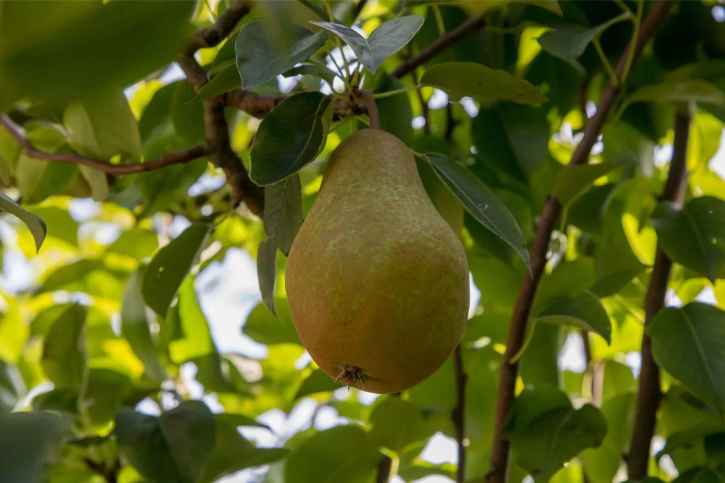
So how far away from us is the ripe pear at (x=376, y=271) in this picture in cm?
36.3
Compute the norm of the vector from the leaf stem at (x=397, y=91) to the tree branch at (x=650, y=309). In cm, please.
21.0
Distance from the ripe pear at (x=376, y=271) to the green leaf at (x=481, y=84) in cm?
12.2
Tell me the distance from the viewpoint to pixel (x=137, y=327). In cm, please.
59.1
